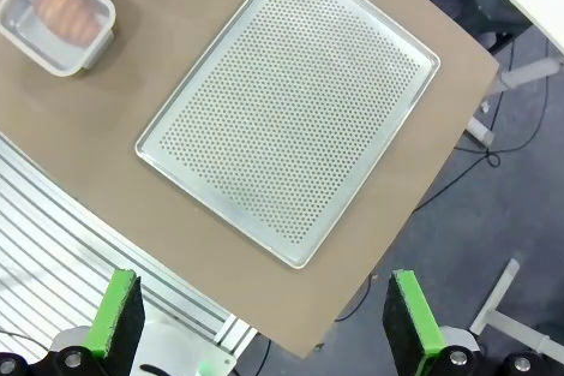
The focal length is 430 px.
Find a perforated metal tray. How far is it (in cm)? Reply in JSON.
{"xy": [276, 126], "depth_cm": 64.0}
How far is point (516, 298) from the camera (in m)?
1.60
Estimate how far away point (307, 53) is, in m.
0.65
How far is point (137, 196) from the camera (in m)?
0.62
